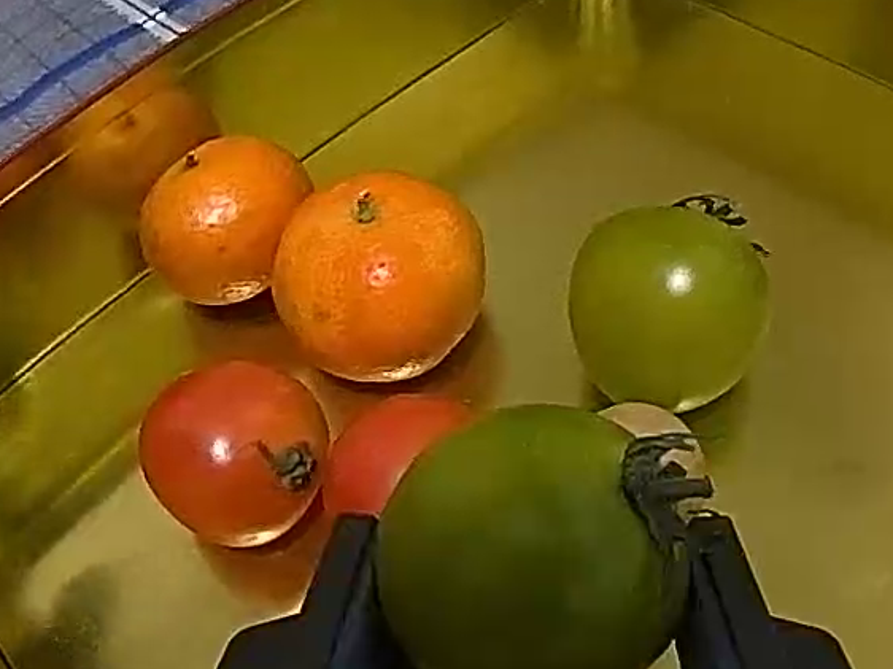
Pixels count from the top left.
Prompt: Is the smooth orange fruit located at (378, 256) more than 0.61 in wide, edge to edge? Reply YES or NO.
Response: YES

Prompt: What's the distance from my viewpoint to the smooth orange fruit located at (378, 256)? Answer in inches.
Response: roughly 6.7 in

